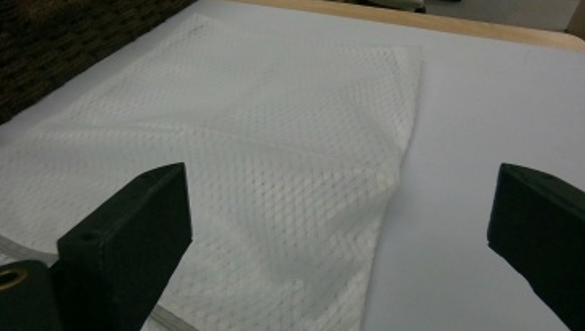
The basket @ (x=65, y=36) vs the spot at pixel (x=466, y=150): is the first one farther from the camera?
yes
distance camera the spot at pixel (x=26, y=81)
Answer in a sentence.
The spot at pixel (x=26, y=81) sits about 304 millimetres away.
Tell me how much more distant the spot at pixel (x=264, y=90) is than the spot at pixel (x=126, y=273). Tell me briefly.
237 millimetres.
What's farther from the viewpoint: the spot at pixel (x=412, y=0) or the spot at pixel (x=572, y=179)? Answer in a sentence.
The spot at pixel (x=412, y=0) is farther.
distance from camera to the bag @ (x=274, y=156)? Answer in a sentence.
Its depth is about 226 millimetres.
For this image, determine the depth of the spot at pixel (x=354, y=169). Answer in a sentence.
That's 211 millimetres.
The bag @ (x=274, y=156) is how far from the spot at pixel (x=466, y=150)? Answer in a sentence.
My estimate is 138 millimetres.
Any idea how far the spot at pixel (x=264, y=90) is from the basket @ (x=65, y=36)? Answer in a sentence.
I'd say 191 millimetres.
